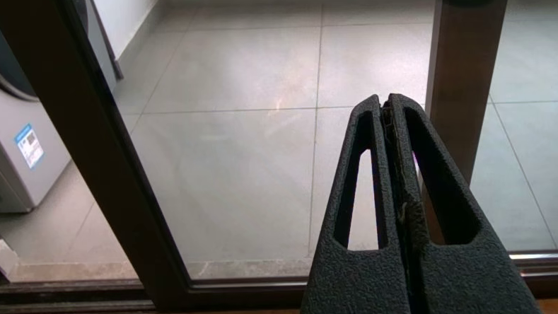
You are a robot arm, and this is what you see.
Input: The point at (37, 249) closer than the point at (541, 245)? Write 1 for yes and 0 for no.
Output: 0
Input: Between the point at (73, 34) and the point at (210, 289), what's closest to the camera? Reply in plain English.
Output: Between the point at (73, 34) and the point at (210, 289), the one that comes first in depth is the point at (73, 34).
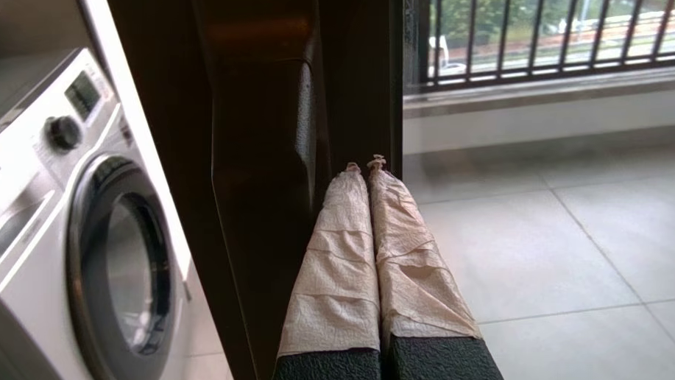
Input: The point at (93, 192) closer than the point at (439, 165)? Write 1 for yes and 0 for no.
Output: 1
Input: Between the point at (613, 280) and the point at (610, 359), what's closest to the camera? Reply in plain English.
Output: Between the point at (613, 280) and the point at (610, 359), the one that comes first in depth is the point at (610, 359).
